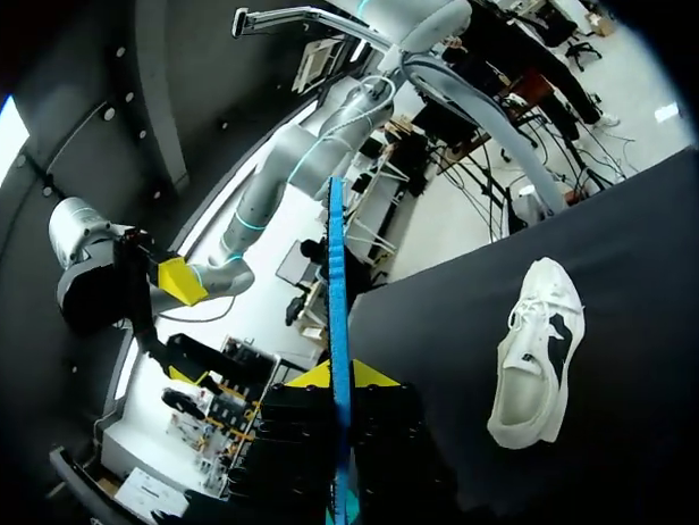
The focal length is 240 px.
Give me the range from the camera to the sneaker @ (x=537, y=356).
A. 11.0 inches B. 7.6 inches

B. 7.6 inches

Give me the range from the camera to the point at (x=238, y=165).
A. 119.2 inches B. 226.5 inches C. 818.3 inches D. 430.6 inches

A. 119.2 inches

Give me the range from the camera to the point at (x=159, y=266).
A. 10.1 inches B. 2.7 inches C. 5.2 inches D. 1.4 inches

C. 5.2 inches

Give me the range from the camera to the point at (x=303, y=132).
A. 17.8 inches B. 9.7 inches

A. 17.8 inches

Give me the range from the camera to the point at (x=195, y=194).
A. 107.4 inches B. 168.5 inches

A. 107.4 inches

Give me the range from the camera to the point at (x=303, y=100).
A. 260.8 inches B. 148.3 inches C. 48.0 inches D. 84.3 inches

B. 148.3 inches

